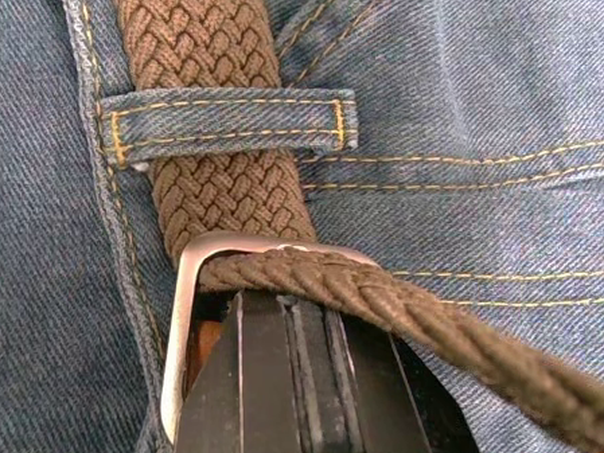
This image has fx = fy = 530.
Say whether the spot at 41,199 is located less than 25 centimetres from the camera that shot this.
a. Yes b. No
a
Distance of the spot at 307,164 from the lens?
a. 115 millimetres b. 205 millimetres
a
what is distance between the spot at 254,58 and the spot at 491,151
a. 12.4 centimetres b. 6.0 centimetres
b
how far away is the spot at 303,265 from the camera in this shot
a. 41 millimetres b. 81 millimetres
b
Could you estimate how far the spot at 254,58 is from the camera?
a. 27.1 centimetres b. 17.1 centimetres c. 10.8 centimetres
c
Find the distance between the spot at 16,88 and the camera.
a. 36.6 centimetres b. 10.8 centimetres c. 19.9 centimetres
b
